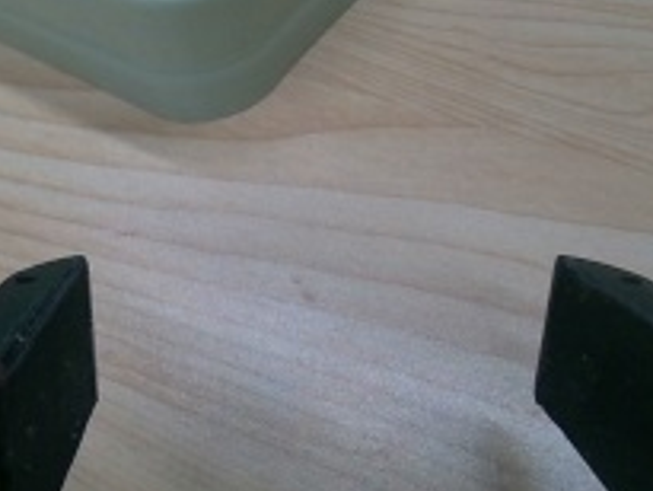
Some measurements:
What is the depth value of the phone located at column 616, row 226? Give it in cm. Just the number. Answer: not in this picture
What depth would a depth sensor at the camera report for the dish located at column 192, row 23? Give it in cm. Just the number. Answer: 14.3
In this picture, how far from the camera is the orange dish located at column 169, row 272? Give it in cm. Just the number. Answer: can't see any orange dish
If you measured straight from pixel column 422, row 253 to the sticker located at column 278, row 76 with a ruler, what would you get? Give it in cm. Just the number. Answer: not found
